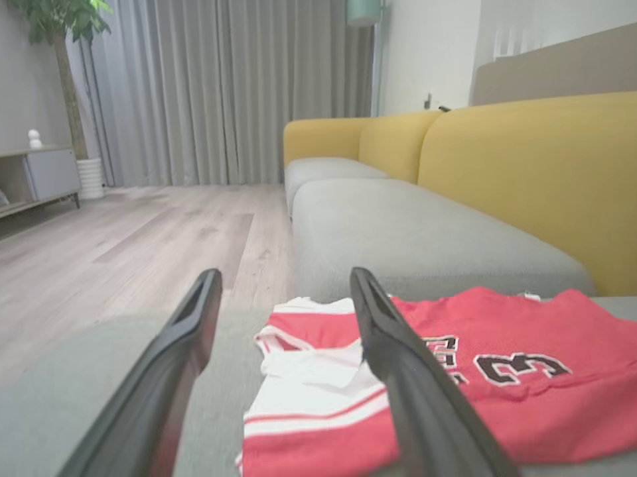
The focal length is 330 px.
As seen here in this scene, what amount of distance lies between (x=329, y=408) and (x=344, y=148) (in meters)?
2.72

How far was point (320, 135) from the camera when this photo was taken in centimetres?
282.5

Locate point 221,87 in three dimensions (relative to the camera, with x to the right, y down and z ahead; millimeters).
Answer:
(-994, -1556, 3292)

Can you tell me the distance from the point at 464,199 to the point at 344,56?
2.75 metres

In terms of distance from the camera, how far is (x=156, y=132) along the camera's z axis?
3.32 metres

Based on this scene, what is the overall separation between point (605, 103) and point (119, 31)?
12.644 feet

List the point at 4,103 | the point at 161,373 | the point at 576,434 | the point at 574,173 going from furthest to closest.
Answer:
the point at 4,103, the point at 574,173, the point at 576,434, the point at 161,373

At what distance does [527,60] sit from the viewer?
1.38 metres

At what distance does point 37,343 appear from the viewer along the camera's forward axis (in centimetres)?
85.7

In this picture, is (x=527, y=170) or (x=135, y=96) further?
(x=135, y=96)

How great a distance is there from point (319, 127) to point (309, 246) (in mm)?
2219

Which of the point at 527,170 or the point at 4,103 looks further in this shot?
the point at 4,103

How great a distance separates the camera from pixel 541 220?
0.88 metres

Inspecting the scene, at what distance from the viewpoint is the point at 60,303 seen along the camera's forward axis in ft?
3.52

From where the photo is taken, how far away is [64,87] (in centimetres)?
247.4

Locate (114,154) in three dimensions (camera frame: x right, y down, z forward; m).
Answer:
(-2.208, -0.925, 3.310)

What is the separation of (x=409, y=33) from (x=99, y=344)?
2.88 metres

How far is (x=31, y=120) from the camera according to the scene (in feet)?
7.60

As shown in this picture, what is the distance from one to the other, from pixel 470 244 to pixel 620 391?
48.1 centimetres

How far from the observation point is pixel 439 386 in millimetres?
66

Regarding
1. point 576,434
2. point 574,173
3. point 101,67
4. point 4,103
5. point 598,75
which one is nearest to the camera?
point 576,434

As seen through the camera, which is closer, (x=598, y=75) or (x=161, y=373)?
(x=161, y=373)

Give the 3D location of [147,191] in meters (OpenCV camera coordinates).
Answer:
(-1.733, -0.487, 3.139)
